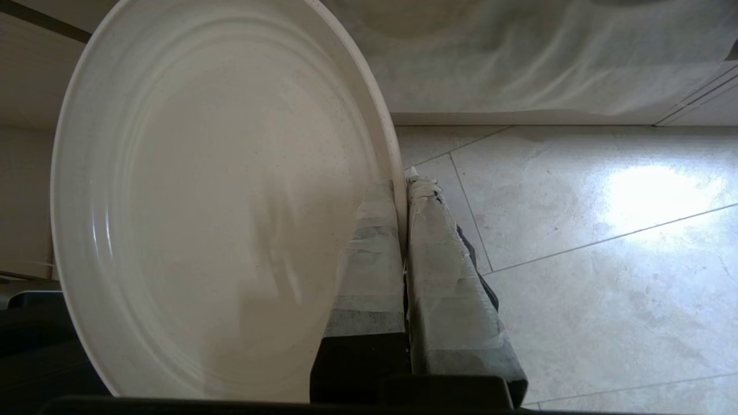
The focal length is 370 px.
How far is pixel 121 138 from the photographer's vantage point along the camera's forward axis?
0.19 meters

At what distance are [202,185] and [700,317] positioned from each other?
3.306ft

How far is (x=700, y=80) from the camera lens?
50.1 centimetres

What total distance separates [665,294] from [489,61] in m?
0.68

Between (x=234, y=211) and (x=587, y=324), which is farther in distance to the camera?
(x=587, y=324)

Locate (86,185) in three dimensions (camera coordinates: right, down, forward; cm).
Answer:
(-14.9, -1.2, 19.3)

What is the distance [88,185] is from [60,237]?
1.16 inches

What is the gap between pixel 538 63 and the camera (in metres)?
0.50

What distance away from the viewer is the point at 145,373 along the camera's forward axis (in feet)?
0.61

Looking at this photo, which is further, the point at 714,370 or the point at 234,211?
the point at 714,370

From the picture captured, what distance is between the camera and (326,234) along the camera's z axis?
0.554ft

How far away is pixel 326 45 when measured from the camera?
147 millimetres

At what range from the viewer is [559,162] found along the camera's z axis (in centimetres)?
87.2

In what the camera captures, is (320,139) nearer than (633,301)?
Yes

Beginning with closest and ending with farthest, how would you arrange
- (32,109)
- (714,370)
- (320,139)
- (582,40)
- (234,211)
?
(320,139) → (234,211) → (582,40) → (714,370) → (32,109)

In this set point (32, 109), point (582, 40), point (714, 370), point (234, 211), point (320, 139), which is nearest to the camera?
point (320, 139)

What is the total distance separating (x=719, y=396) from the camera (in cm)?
76.8

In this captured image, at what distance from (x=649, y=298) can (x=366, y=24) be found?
32.21 inches

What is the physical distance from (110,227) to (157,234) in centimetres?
2.5

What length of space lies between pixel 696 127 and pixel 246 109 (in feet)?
3.16

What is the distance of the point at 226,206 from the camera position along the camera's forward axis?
0.19 meters

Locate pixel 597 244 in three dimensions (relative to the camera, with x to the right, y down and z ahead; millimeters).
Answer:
(518, 81, 844)

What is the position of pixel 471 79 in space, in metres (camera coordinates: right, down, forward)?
(0.152, -0.195, 0.559)
